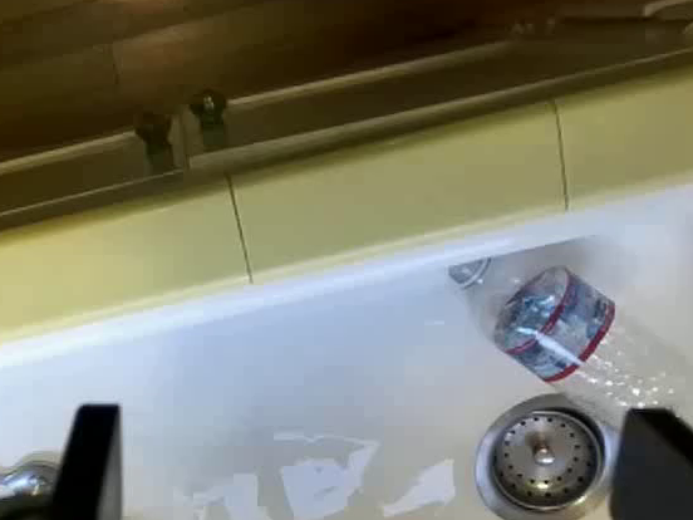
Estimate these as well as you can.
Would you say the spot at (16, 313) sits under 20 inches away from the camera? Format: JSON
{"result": true}
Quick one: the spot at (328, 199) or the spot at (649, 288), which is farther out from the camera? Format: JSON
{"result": "spot at (649, 288)"}
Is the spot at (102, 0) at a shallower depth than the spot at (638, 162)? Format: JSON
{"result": false}
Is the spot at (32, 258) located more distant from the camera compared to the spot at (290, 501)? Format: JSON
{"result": false}
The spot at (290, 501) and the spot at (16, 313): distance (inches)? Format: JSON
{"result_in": 12.9}
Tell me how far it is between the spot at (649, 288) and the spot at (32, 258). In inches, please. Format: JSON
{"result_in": 17.4}
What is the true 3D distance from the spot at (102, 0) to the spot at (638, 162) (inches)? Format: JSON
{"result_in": 27.8}
